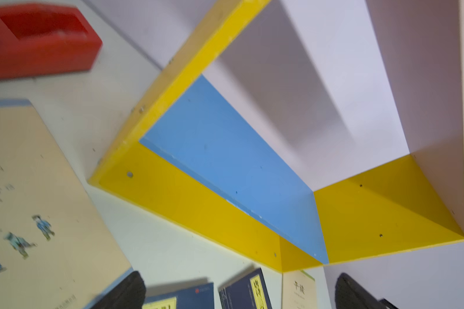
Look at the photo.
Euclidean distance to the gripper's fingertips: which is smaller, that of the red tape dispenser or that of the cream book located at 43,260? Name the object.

the cream book

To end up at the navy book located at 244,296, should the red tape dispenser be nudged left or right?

right

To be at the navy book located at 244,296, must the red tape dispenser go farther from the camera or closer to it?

farther

